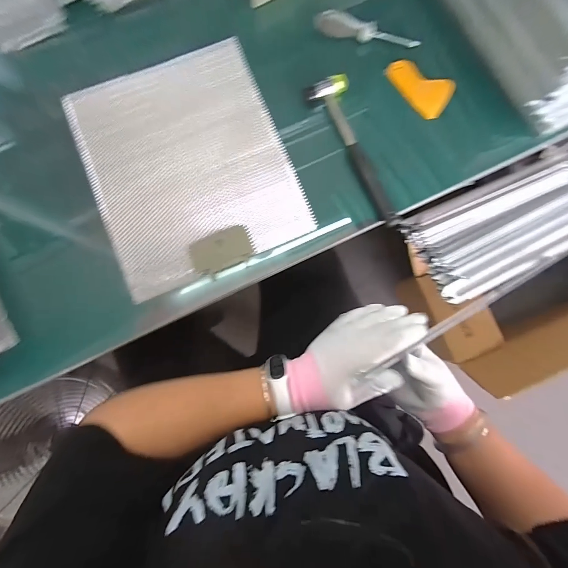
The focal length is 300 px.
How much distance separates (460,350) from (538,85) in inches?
23.07

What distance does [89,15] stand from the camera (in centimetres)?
48.0

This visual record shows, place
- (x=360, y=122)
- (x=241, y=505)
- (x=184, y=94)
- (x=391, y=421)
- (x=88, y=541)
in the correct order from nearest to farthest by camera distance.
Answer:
(x=241, y=505) → (x=88, y=541) → (x=184, y=94) → (x=391, y=421) → (x=360, y=122)

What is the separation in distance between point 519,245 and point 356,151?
0.416 m

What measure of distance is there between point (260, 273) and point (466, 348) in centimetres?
63.1

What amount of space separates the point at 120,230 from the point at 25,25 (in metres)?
0.333

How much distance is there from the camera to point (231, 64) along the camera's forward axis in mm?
466

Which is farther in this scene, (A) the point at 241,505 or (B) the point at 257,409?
(B) the point at 257,409

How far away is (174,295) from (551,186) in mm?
738

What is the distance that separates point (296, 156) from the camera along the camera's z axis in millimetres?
1091

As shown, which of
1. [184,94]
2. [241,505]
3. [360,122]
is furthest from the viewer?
[360,122]

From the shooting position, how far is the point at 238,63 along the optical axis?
18.34 inches

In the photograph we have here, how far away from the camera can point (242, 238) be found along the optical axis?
1.419ft

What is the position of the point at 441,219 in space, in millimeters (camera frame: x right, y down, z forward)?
(298, -122, 566)

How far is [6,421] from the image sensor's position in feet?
2.481

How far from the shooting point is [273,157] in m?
0.443

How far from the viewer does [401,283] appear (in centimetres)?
102.8

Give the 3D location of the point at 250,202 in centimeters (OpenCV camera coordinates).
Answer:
(-5.0, -12.0, 44.1)

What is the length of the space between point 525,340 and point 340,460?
72.0cm

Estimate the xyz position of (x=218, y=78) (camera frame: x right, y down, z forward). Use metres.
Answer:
(-0.103, -0.320, 0.465)

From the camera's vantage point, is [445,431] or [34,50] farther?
[34,50]

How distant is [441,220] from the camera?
56.7 cm
